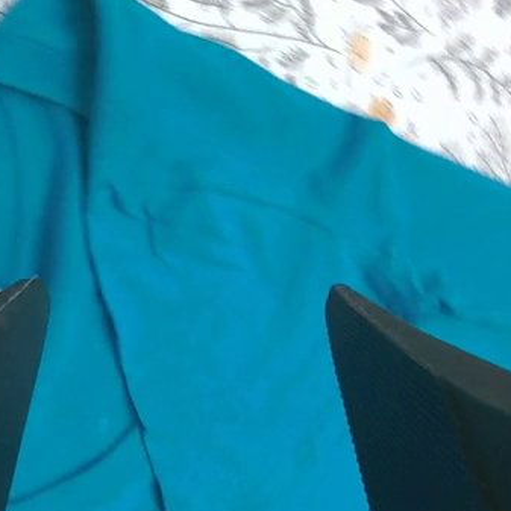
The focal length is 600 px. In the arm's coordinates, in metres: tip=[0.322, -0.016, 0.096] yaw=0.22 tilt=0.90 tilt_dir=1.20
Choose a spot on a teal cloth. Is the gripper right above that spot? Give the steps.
Teal cloth: pixel (190, 202)
Going straight down, the gripper lands at: (56, 242)
Offset right in the image ≈ 0.058 m
Offset up in the image ≈ 0.011 m
Image right, in the arm's axes = (cos(yaw), sin(yaw)) = (cos(0.22), sin(0.22)) = (0.976, 0.218)
Image up, in the arm's axes = (-sin(yaw), cos(yaw)) = (-0.218, 0.976)
Move = offset right · image right + offset up · image up = 0.058 · (0.976, 0.218) + 0.011 · (-0.218, 0.976) = (0.054, 0.023) m
Goal = tip + move = (0.322, -0.016) + (0.054, 0.023) = (0.376, 0.007) m
Length of the move = √(0.054² + 0.023²) = 0.059 m
Lined up (within 0.02 m)? 0.059 ≥ 0.02, so no
